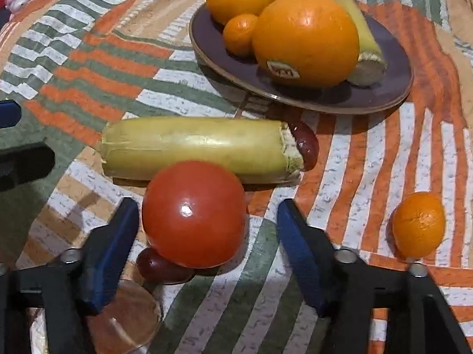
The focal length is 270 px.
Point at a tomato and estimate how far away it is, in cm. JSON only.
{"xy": [193, 204], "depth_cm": 10.1}
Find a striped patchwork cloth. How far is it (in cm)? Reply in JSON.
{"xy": [107, 51], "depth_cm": 23.0}
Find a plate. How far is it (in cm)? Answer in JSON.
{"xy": [342, 99], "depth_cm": 15.5}
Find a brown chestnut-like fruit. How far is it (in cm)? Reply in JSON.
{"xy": [155, 268], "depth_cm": 11.5}
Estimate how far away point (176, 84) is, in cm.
19.6
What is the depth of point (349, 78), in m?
0.167
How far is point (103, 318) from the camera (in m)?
0.097
